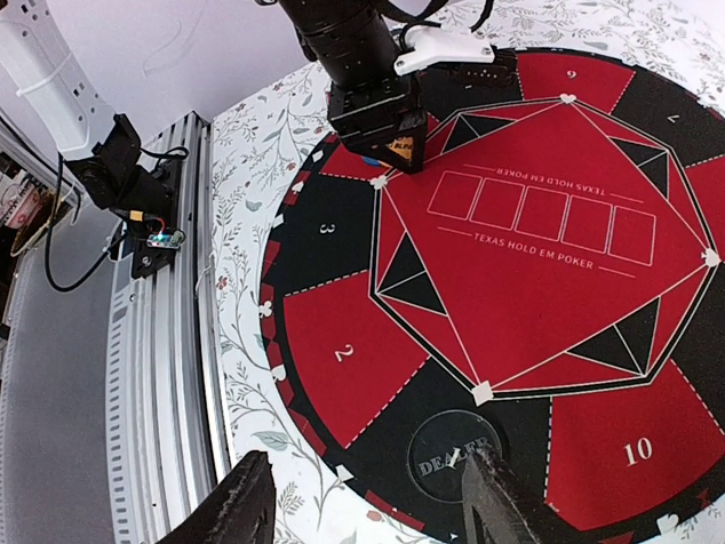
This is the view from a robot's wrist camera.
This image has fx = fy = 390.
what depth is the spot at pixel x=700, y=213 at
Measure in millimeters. Roughly 224 mm.
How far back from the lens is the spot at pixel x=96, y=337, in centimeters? Roughly 40.3 cm.
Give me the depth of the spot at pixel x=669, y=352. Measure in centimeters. Roughly 19.7 cm.
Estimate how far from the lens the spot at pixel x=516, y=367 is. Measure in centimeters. Roughly 23.5 cm.
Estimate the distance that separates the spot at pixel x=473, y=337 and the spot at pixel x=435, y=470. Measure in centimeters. Roughly 9.2 cm.
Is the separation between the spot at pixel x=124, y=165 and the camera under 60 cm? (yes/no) Yes.
